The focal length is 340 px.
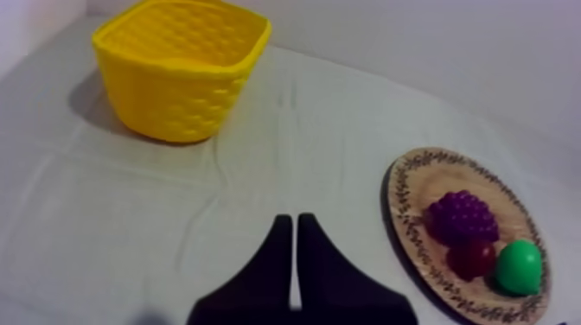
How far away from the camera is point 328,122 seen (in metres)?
0.519

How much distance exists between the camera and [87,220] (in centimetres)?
28.5

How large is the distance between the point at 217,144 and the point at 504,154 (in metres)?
0.608

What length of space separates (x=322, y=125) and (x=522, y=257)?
348mm

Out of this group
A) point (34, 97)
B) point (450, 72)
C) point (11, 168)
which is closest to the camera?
point (11, 168)

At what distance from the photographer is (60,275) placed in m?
0.234

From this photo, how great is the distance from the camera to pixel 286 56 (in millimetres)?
631

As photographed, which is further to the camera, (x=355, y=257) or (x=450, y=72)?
(x=450, y=72)

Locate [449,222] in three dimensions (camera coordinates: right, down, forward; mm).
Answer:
(199, 72, 380)

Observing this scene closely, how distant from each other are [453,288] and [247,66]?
1.114ft

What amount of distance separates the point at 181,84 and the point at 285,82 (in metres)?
0.273

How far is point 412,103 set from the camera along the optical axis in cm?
65.6

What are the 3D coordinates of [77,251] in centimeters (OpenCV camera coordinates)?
(-19.8, 8.0, 25.8)

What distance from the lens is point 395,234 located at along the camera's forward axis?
38.7 cm

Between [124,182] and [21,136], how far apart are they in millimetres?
169

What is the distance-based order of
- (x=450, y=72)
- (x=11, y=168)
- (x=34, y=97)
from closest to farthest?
(x=11, y=168), (x=34, y=97), (x=450, y=72)

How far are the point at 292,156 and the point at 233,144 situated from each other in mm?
78

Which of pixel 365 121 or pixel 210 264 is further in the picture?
pixel 365 121

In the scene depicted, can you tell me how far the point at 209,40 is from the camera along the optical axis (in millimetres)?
498

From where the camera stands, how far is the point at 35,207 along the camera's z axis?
270 millimetres

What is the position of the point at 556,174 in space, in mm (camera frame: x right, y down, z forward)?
(686, 24, 660)

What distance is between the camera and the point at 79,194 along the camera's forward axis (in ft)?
0.992
